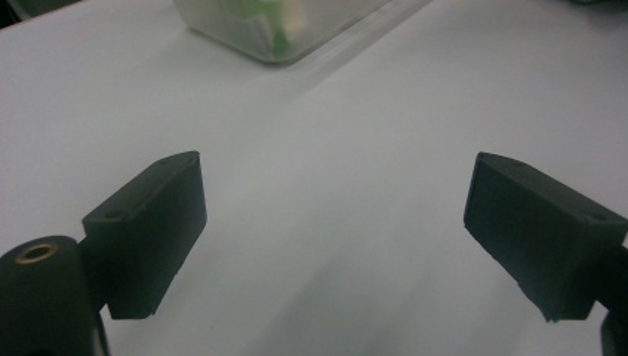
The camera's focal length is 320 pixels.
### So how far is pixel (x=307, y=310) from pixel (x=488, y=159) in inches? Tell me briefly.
About 3.4 in, straight-line.

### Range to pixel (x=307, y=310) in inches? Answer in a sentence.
It's about 5.0 in away.

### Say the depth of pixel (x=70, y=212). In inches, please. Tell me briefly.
Roughly 6.4 in.

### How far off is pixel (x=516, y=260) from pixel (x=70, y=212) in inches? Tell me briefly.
Around 7.7 in.

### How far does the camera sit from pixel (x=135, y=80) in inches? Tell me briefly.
About 9.5 in from the camera.

